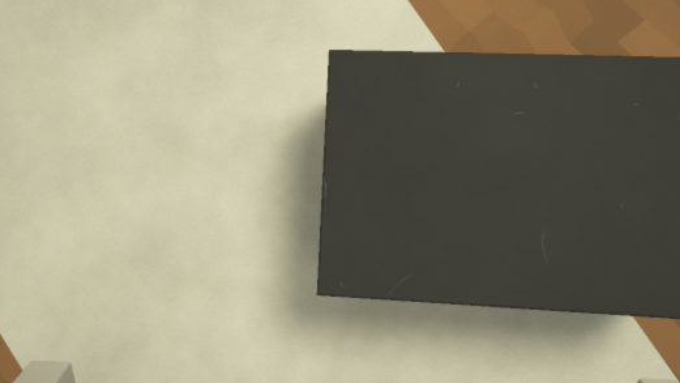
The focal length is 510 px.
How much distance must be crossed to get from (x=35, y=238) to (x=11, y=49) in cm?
8.2

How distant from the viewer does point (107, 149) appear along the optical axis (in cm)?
21.5

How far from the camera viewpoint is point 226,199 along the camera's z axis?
0.210m

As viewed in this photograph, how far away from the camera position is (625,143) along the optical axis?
0.148 metres

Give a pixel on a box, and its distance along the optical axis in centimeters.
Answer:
[530, 181], 15.0 centimeters

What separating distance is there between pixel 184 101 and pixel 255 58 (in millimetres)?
35

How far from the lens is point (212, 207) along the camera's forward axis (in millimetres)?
210

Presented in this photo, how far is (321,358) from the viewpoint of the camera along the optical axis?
0.205m

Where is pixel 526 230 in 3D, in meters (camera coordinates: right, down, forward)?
(0.055, 0.012, 0.150)

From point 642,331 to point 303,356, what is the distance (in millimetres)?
132

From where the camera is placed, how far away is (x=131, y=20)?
21.6 cm

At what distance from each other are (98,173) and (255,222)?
0.232ft

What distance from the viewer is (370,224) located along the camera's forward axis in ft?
0.506

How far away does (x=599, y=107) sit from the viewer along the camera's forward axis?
0.149m

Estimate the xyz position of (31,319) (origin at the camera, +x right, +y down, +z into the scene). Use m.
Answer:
(-0.131, 0.055, 0.217)
